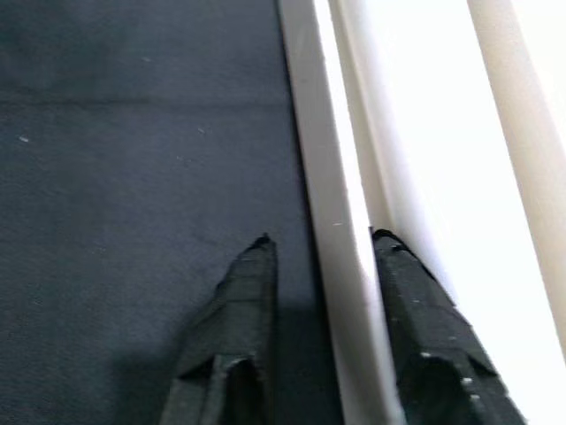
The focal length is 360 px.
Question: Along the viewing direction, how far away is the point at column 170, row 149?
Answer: 14.0 cm

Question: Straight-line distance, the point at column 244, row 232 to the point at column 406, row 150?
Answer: 6.4 cm

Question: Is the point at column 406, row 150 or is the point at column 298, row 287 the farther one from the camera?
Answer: the point at column 298, row 287

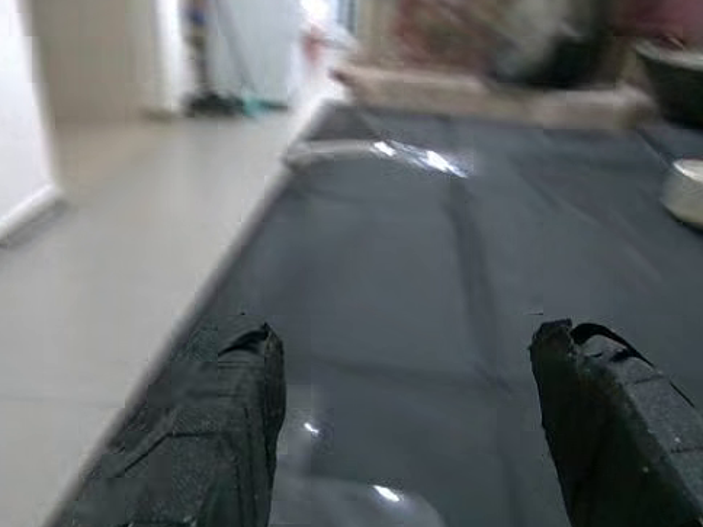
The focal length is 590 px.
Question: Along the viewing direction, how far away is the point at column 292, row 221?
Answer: 38.3 cm

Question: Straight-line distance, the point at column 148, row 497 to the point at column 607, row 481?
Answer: 5.6 cm

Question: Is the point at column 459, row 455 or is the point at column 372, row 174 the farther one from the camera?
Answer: the point at column 372, row 174

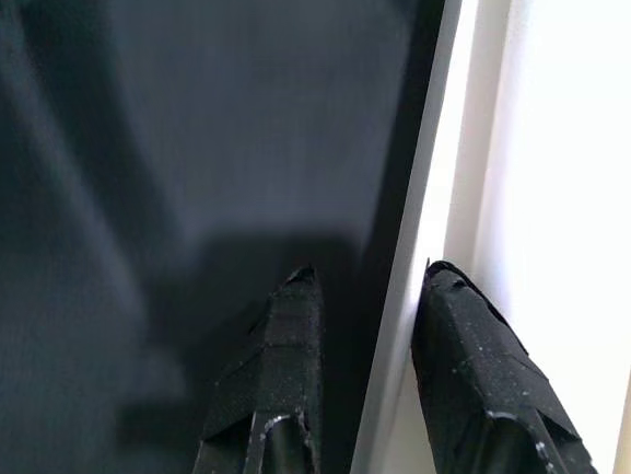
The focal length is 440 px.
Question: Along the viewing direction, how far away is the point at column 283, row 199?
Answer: 12.4 cm

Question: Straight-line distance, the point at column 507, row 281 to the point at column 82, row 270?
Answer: 10.9 cm

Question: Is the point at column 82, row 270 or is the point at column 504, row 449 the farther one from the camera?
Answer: the point at column 82, row 270

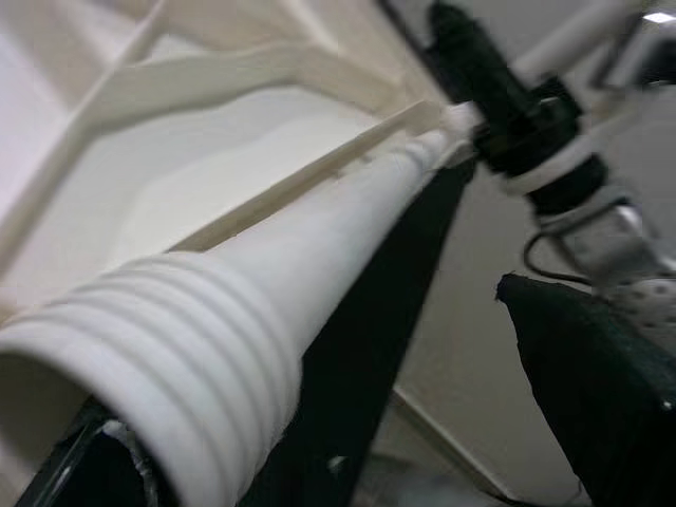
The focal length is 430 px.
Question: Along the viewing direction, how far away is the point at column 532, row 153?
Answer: 26.3 cm

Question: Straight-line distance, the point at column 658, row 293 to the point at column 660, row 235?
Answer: 3.8 cm

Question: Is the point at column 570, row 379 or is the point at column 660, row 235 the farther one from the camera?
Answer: the point at column 660, row 235

